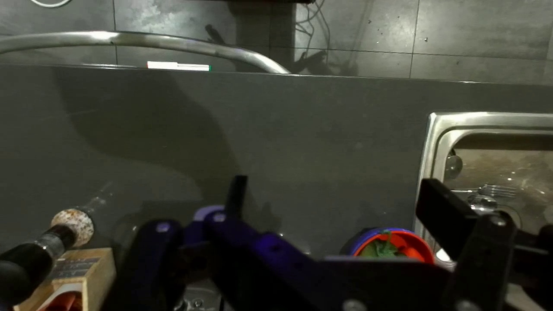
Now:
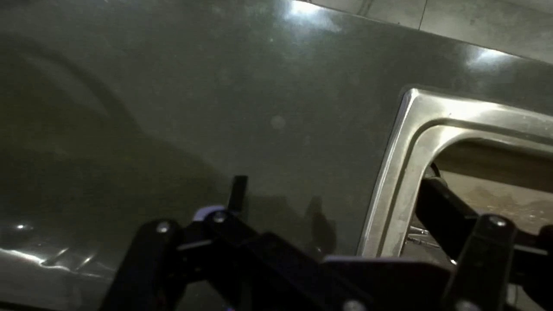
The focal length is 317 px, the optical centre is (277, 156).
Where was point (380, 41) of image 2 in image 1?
[411, 90]
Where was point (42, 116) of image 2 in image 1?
[230, 166]
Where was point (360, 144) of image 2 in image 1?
[407, 149]
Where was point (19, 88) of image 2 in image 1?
[216, 153]
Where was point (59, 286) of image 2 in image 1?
hidden
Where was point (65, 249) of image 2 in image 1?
hidden
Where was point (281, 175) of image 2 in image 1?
[363, 175]
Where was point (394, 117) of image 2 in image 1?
[424, 130]
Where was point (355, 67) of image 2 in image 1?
[398, 107]
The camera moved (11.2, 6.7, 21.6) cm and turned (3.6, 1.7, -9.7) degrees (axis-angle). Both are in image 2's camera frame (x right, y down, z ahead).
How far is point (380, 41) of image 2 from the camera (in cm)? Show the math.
Same point in image 1: (411, 90)
Lens distortion: small
Corrected for the turn = (411, 90) rotated by (-3.6, -1.7, 9.7) degrees = (406, 133)
Parallax in y = 133 - 41 = 92 px
Pixels from centre = 133 - 156 = -23 px
Depth = (focal length * move down - pixels from centre * move ahead) / parallax = (317 * 6.7 - (-23) * 21.6) / 92 = (2123.9 - (-496.8)) / 92 = 2620.7 / 92 = 28.5 cm
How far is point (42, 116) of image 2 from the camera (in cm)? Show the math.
Same point in image 1: (230, 166)
Lens distortion: small
Corrected for the turn = (230, 166) rotated by (-3.6, -1.7, 9.7) degrees = (218, 177)
Parallax in x = 218 - 42 = 176 px
Pixels from centre = 218 - 277 = -59 px
Depth = (focal length * move right - pixels from centre * move ahead) / parallax = (317 * 11.2 - (-59) * 21.6) / 176 = (3550.4 - (-1274.4)) / 176 = 4824.8 / 176 = 27.4 cm
